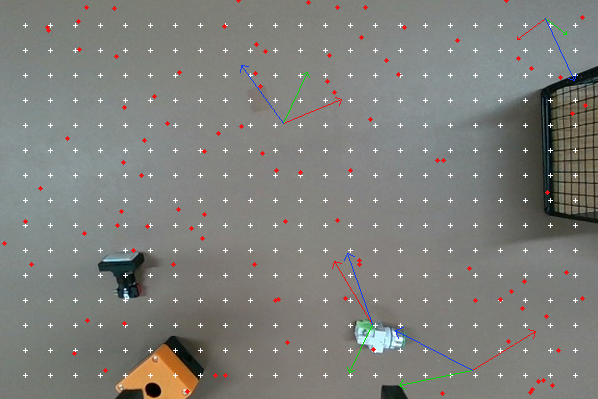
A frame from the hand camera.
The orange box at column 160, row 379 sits forty centimetres from the gripper's fingertips.
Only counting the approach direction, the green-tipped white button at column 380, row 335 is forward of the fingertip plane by thirty-five centimetres.
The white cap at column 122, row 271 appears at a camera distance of fifty-three centimetres.
